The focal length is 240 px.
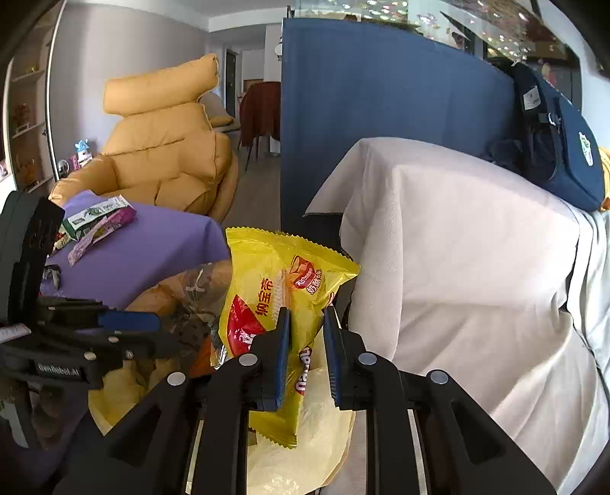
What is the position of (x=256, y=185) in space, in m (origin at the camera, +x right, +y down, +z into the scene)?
(-0.452, -0.648, 2.045)

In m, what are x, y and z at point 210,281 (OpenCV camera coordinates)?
(-0.108, 0.029, 0.253)

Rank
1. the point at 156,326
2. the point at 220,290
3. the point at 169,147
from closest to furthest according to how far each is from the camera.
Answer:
the point at 156,326 → the point at 220,290 → the point at 169,147

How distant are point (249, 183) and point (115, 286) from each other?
1968mm

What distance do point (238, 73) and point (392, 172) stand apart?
18.857 feet

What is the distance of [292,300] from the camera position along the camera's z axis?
125mm

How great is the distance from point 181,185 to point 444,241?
25.89 inches

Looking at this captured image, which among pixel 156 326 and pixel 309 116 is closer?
pixel 156 326

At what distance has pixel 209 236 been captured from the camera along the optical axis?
0.41 m

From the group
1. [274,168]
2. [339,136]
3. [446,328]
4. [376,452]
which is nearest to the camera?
[376,452]

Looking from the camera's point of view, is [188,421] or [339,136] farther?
[339,136]

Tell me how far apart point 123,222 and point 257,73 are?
5151 mm

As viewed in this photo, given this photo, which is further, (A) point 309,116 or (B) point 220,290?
(A) point 309,116

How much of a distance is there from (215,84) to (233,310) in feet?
4.05

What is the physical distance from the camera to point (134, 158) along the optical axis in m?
0.79

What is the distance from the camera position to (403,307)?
0.33 metres

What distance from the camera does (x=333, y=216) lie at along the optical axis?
557 millimetres

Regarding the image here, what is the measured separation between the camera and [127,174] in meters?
0.77

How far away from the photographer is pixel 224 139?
610 mm

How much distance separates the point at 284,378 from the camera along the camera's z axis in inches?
3.23

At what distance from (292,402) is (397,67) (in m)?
0.55

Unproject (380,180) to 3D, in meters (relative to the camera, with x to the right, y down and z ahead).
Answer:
(0.089, -0.091, 0.262)

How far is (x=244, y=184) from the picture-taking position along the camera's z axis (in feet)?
6.71
